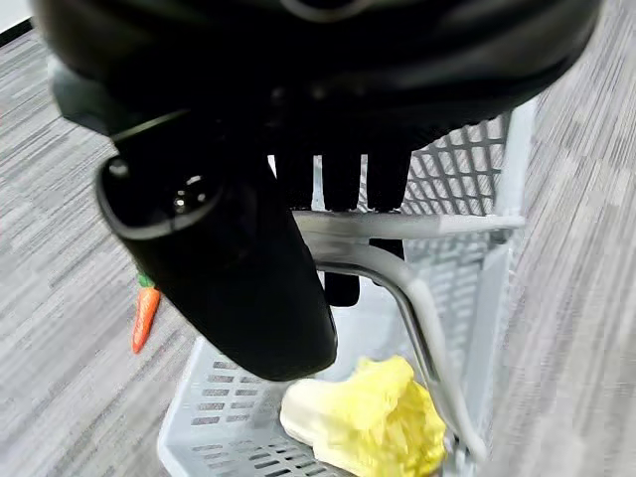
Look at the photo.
the spot at column 546, row 76 range from camera ... 2.1in
range offset the spot at column 556, row 302 behind the spot at column 282, row 376 ... 16.5in
the spot at column 351, row 222 depth (from camera) ... 3.8in
lens-to-spot at column 589, row 374 distance ... 18.0in
the spot at column 190, row 410 depth ... 11.6in
